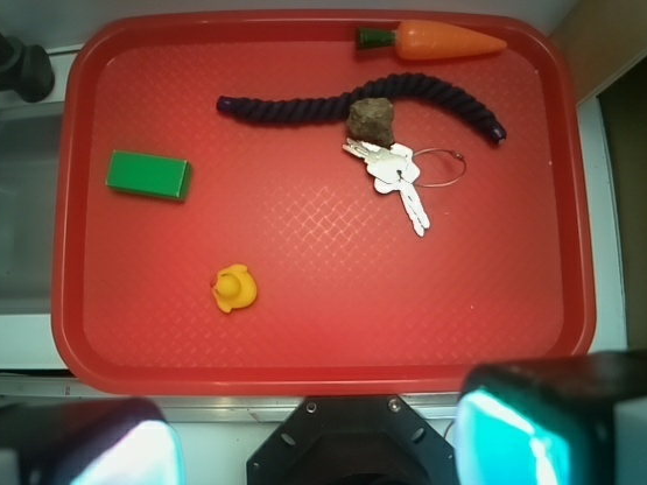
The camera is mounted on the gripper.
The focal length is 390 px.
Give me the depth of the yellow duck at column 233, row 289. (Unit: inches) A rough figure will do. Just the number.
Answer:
10
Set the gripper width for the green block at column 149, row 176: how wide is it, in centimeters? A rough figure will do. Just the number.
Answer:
3
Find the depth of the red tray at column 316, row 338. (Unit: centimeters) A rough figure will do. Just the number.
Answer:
29
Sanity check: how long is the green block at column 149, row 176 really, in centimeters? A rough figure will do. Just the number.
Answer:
6
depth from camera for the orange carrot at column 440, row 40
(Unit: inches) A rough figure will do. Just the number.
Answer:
11
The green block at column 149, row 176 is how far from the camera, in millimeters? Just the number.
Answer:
277
